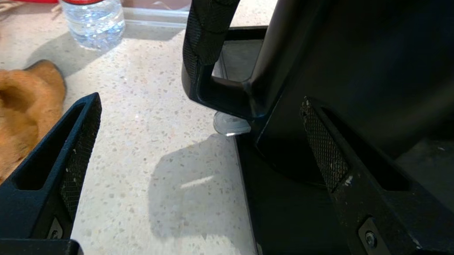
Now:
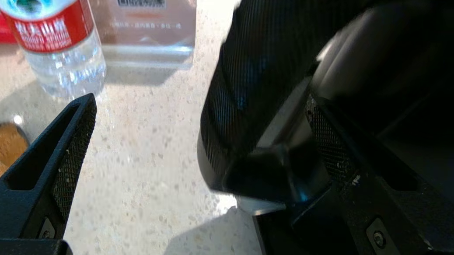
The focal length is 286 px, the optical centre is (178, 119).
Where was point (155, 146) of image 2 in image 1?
[162, 84]
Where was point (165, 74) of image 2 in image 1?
[172, 32]
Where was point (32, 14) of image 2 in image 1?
out of view
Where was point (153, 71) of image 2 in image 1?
[163, 30]
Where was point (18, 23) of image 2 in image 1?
out of view
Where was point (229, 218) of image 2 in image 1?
[215, 135]
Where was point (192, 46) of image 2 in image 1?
hidden
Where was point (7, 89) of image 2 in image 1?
[44, 38]
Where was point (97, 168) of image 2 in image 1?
[115, 97]
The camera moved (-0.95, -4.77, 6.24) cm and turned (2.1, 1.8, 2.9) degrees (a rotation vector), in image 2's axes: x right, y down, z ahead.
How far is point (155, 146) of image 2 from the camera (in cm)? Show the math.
Match in image 1: (162, 84)
Lens distortion: small
With the camera's turn undone = (162, 84) rotated by (-2.1, -1.8, -2.9) degrees = (152, 96)
Disparity in y = 96 - 146 = -50 px
Pixels from centre = 96 - 119 = -23 px
Depth = (focal length * move down - pixels from centre * move ahead) / disparity = (286 * (-4.77) - (-23) * 6.24) / (-50) = (-1364.22 - (-143.52)) / (-50) = -1220.7 / (-50) = 24.4 cm
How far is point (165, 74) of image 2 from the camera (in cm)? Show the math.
Match in image 1: (172, 32)
Lens distortion: small
With the camera's turn undone = (172, 32) rotated by (-2.1, -1.8, -2.9) degrees = (159, 44)
Disparity in y = 44 - 74 = -30 px
Pixels from centre = 44 - 119 = -75 px
Depth = (focal length * move down - pixels from centre * move ahead) / disparity = (286 * (-4.77) - (-75) * 6.24) / (-30) = (-1364.22 - (-468)) / (-30) = -896.22 / (-30) = 29.9 cm
